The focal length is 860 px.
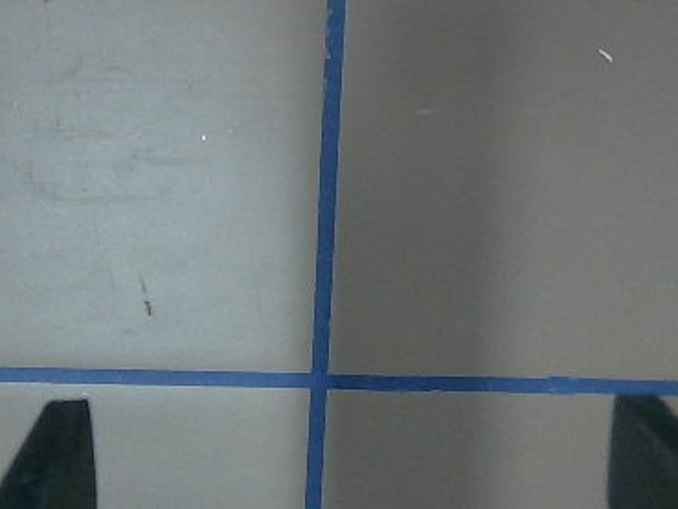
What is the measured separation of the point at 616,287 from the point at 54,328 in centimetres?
33.2

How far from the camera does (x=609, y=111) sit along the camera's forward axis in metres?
0.482

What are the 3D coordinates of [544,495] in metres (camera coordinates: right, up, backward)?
(0.129, -0.151, -0.558)

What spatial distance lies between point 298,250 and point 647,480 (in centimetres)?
37.2

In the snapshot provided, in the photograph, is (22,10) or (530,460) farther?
(530,460)

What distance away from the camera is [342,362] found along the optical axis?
0.521 m

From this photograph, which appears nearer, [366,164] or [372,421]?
[366,164]

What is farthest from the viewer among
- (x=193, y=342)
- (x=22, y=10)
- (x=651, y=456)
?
(x=193, y=342)

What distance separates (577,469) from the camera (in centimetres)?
55.3

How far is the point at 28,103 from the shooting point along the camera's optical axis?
0.461 metres

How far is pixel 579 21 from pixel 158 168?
0.244 metres

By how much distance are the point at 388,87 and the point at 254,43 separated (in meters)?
0.077

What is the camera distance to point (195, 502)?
0.545 meters

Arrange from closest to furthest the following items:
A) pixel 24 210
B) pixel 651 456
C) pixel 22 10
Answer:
pixel 651 456 → pixel 22 10 → pixel 24 210

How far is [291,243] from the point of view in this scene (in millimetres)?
495

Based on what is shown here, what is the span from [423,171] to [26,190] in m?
0.225

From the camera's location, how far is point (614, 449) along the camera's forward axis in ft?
0.485

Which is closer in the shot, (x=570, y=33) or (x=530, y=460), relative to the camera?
(x=570, y=33)

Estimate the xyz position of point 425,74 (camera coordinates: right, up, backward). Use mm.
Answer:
(47, 99, -469)

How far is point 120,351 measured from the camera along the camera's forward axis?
20.11 inches

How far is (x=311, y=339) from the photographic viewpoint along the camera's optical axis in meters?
0.515

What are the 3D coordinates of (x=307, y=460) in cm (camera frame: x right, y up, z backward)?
(-2.0, -12.7, -54.1)

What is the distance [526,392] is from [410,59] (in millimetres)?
214
